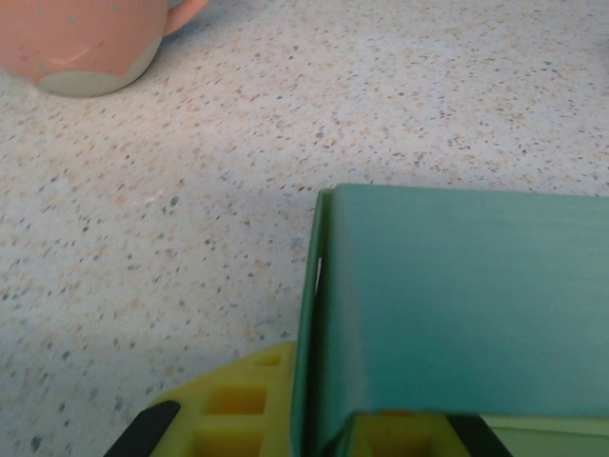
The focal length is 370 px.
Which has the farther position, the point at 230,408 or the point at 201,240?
the point at 201,240

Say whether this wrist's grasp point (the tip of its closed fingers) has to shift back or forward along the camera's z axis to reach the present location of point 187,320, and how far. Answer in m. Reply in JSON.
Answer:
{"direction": "forward", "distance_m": 0.054}

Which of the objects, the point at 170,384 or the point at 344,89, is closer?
the point at 170,384

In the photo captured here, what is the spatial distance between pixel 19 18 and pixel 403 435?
0.683 feet

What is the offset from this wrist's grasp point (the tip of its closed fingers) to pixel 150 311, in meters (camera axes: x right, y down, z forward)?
(-0.063, 0.000, 0.056)

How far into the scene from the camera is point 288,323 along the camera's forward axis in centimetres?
14.8

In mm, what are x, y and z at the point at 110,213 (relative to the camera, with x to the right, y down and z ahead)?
(-92, -7, 174)

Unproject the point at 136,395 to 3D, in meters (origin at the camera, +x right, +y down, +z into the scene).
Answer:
(-0.060, 0.060, 0.132)

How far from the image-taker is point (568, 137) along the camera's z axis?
209mm

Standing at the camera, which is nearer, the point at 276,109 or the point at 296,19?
the point at 276,109

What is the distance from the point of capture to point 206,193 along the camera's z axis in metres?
0.18

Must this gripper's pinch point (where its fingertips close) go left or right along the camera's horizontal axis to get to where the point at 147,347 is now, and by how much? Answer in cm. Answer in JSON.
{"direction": "left", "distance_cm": 6.1}

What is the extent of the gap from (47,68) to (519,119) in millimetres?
257

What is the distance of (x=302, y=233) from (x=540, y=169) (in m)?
0.13

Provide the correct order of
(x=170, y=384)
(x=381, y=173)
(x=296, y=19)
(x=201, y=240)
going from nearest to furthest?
(x=170, y=384) < (x=201, y=240) < (x=381, y=173) < (x=296, y=19)

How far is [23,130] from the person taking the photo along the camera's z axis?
0.664 feet

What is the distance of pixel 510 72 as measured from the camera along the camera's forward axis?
240mm

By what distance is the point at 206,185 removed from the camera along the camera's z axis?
0.18 meters

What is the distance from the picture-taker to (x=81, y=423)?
0.416 feet

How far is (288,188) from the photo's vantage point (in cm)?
18.4

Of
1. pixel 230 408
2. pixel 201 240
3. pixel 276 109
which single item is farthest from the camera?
pixel 276 109

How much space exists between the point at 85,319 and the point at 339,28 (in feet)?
0.80

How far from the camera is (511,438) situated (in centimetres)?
12.7

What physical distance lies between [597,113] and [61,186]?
0.30 metres

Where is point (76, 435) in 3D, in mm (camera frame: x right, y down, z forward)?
(-78, 71, 125)

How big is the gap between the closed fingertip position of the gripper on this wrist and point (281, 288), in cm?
6.4

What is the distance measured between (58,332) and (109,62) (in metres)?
0.14
